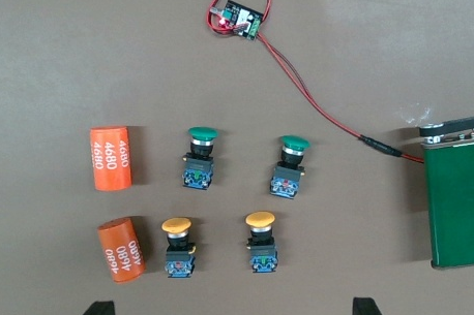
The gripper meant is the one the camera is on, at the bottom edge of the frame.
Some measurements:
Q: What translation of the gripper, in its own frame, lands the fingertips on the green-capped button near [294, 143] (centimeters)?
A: It needs 5.1 centimeters to the right, 5.0 centimeters up and 35.1 centimeters forward.
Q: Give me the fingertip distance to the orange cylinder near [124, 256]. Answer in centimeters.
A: The orange cylinder near [124, 256] is 41.7 centimeters away.
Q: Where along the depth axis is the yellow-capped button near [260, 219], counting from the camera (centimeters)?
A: Approximately 53.4 centimeters.
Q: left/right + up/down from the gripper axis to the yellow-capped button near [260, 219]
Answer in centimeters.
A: In the gripper's frame, pointing the fingers straight at the yellow-capped button near [260, 219] calls for a shift of 0.7 centimeters to the right and 5.3 centimeters down.
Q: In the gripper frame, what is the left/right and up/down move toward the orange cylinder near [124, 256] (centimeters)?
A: The sideways and vertical offset from the gripper's axis to the orange cylinder near [124, 256] is 17.4 centimeters to the left and 10.4 centimeters down.
